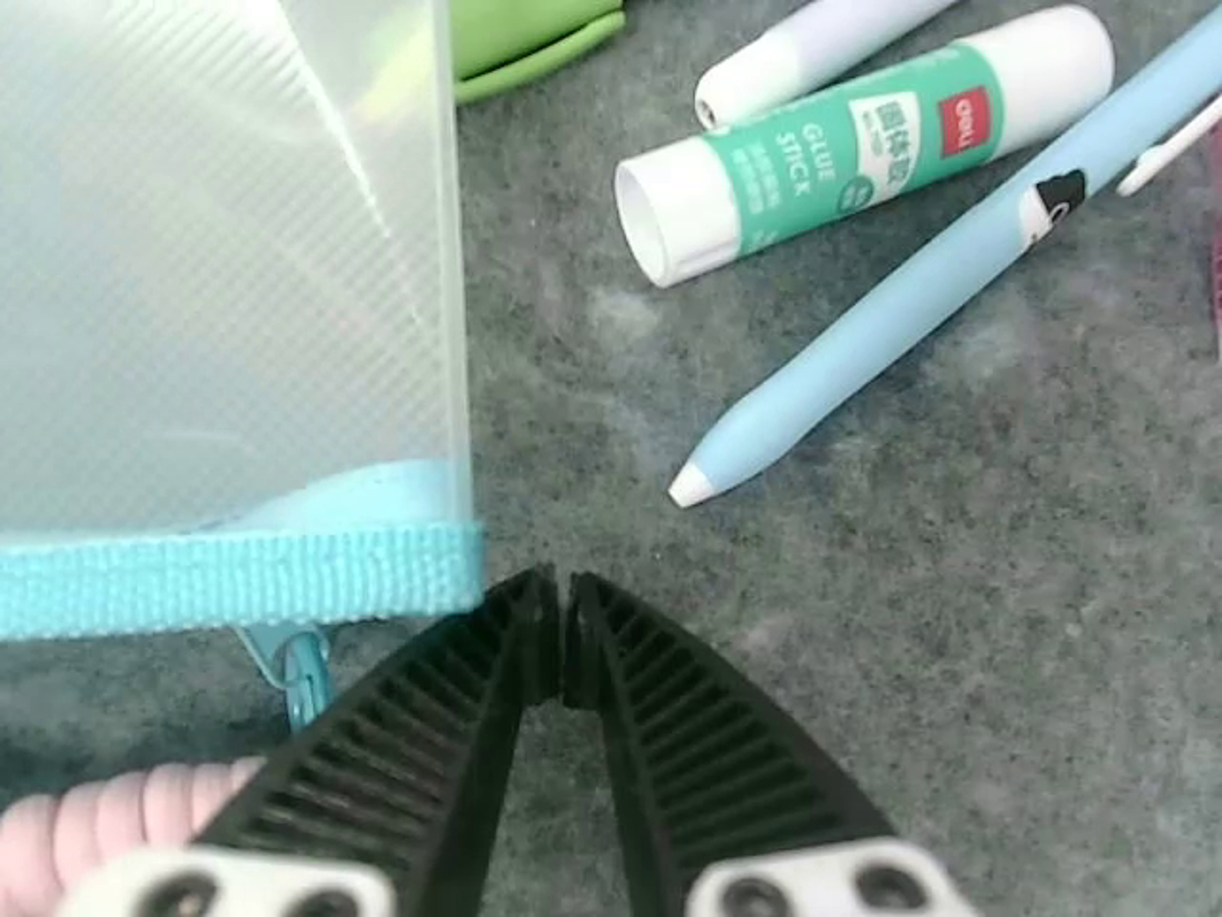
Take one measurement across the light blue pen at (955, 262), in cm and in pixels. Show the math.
Actual span ≈ 1.2 cm
Edges: (936, 239), (979, 291)
Span in the image = √((979 - 936)² + (291 - 239)²) = 67 px
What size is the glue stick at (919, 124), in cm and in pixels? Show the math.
Actual span ≈ 9.5 cm
Edges: (624, 231), (1112, 55)
Span in the image = √((1112 - 624)² + (231 - 55)²) = 519 px
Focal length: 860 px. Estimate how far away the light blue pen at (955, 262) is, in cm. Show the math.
Distance = focal length · actual span / span in the image = 860 · 1.2 / 67 = 15.4 cm
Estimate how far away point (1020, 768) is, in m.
0.15
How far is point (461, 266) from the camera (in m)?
0.13
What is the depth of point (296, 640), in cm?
13.1
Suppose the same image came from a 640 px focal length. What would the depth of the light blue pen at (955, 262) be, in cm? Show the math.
Distance = focal length · actual span / span in the image = 640 · 1.2 / 67 = 11.5 cm
